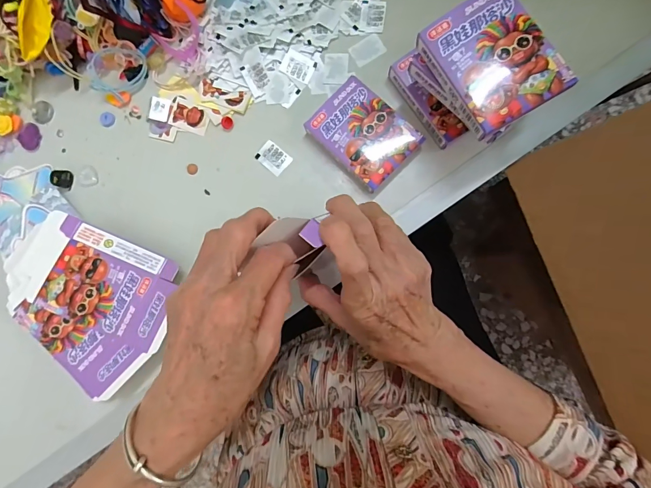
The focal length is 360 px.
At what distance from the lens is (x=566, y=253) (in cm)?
32.2

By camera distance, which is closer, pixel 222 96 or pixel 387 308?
pixel 387 308

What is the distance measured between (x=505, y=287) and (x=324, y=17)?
82.4cm

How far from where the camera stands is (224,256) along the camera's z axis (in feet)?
0.677

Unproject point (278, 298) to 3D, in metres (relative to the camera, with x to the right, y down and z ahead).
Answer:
(-0.031, 0.035, 0.231)

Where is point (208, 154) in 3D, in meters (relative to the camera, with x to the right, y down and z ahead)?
(-0.123, -0.094, 0.361)

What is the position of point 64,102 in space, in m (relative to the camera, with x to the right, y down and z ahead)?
(-0.292, -0.159, 0.377)

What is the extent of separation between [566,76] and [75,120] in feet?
1.498

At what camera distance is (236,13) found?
1.150ft

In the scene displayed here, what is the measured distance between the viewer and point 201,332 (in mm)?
189

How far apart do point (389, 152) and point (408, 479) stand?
0.248 m

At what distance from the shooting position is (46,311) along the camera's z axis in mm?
314

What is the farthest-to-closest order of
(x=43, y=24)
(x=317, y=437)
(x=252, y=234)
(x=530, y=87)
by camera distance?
(x=43, y=24) → (x=317, y=437) → (x=530, y=87) → (x=252, y=234)

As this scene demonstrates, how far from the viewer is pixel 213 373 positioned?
0.187m

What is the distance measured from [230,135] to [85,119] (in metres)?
0.167

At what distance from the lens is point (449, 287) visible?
1.839 ft

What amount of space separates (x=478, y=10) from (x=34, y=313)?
0.443m

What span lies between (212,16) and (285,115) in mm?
129

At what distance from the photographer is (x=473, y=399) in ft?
0.953

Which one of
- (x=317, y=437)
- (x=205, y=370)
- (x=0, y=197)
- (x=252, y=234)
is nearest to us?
(x=205, y=370)

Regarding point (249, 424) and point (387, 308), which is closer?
point (387, 308)

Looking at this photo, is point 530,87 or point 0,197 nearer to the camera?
point 530,87

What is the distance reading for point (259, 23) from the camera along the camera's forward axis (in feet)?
1.138
